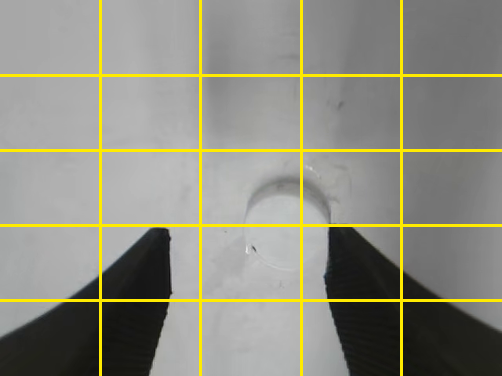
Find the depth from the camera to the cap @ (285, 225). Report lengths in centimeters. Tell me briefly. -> The cap @ (285, 225) lies at roughly 16.5 cm from the camera.
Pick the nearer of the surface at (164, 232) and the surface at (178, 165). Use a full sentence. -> Between the surface at (164, 232) and the surface at (178, 165), the one closer to the camera is the surface at (164, 232).
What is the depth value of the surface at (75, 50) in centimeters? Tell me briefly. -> The surface at (75, 50) is at a depth of 15.9 cm.
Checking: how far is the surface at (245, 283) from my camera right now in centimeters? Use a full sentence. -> From the viewpoint of this photo, the surface at (245, 283) is 19.0 cm away.
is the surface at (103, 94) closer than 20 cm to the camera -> Yes
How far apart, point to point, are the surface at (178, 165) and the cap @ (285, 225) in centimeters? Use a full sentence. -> The distance separating the surface at (178, 165) and the cap @ (285, 225) is roughly 5.5 cm.
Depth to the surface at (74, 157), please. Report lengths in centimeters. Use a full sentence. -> From the viewpoint of this photo, the surface at (74, 157) is 17.9 cm away.
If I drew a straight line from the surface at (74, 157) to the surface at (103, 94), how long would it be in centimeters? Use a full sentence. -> The segment joining the surface at (74, 157) and the surface at (103, 94) has a length of 3.5 cm.
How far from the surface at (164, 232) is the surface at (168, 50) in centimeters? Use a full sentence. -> The surface at (168, 50) and the surface at (164, 232) are 7.8 cm apart.
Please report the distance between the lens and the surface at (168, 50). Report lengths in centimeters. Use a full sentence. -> The picture puts the surface at (168, 50) at a depth of 15.3 cm.
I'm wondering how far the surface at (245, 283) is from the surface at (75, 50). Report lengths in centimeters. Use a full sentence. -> distance from the surface at (75, 50) to the surface at (245, 283) is roughly 13.0 cm
